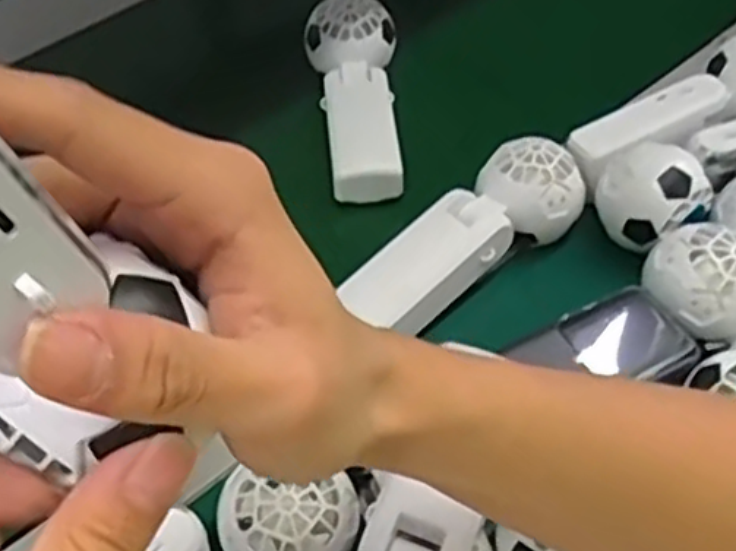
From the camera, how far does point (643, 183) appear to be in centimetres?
50.1

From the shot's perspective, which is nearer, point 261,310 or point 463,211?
point 261,310

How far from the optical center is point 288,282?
0.667 ft

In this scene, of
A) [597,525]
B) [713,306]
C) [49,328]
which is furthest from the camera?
[713,306]

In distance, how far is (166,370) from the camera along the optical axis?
17.2 cm

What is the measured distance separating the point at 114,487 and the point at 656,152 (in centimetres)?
41.2

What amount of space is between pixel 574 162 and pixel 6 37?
86.9 centimetres

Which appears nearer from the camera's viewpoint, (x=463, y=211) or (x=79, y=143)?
(x=79, y=143)

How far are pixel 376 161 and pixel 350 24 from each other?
0.380 ft

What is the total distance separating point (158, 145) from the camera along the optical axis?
189 millimetres

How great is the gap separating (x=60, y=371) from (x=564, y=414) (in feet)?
0.515

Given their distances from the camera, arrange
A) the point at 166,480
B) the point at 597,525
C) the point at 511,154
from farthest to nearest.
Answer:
the point at 511,154, the point at 597,525, the point at 166,480

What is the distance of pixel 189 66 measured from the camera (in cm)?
164.5

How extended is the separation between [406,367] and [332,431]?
0.140ft

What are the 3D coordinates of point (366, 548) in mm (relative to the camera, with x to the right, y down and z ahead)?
(-1, 111, 363)

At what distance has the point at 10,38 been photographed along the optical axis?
3.743 feet

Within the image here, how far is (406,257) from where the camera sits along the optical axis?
51.1 cm

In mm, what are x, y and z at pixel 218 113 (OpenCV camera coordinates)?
(-290, -315, 1754)

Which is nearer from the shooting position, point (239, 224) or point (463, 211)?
point (239, 224)

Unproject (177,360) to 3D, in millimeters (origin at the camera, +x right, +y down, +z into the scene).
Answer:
(-37, 16, 174)

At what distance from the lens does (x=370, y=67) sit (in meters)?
0.629

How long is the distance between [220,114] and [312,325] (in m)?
1.612

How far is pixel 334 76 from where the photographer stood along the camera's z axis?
2.048ft
